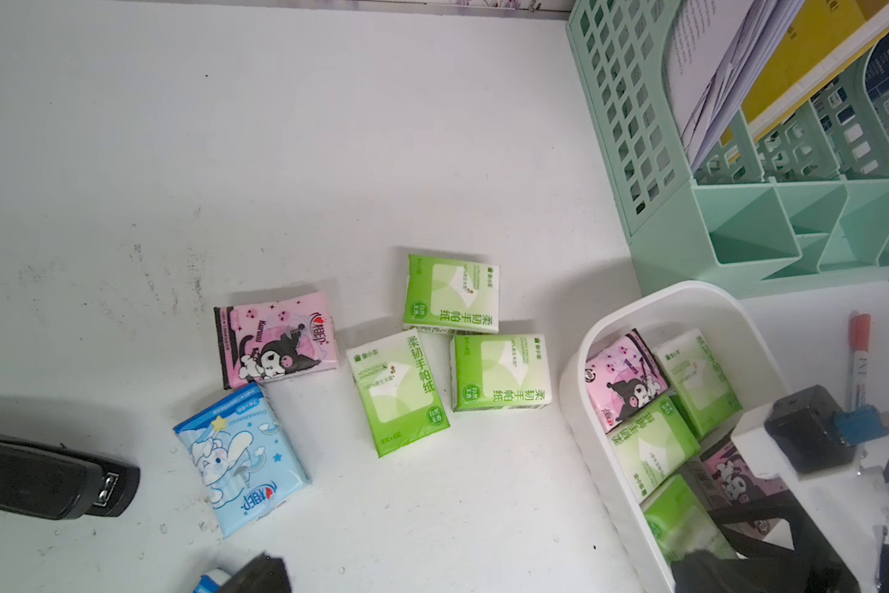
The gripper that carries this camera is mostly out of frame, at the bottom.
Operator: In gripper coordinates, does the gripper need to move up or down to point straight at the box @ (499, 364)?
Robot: Down.
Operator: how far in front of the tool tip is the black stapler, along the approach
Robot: 10.5 centimeters.
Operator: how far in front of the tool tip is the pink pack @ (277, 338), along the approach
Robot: 19.0 centimeters.
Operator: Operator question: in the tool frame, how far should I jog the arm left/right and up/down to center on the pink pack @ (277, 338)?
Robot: 14.2 centimeters to the left and 4.1 centimeters down.
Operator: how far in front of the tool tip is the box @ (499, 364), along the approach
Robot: 20.7 centimeters.
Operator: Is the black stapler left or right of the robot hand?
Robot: Left.
